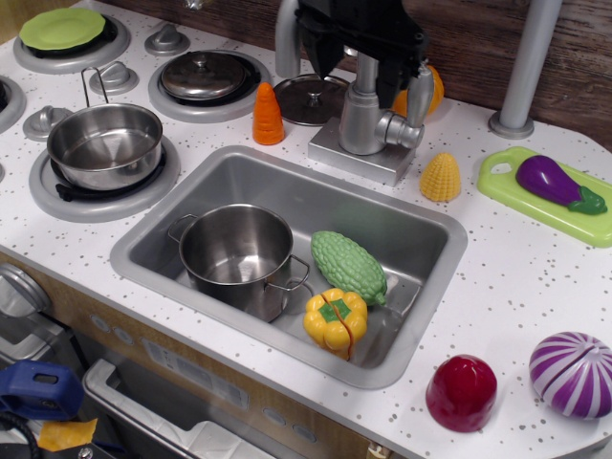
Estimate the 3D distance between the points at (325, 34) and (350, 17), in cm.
5.2
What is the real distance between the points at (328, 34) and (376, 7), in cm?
4.9
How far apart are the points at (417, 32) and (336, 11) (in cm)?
5.2
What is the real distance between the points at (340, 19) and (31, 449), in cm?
28.9
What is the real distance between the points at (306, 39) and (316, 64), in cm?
2.4
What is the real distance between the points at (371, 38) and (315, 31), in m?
0.040
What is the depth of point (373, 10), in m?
0.354
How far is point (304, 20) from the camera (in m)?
0.386
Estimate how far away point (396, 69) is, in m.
0.361
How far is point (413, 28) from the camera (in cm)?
35.1
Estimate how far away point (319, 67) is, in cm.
42.0
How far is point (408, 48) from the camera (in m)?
0.358
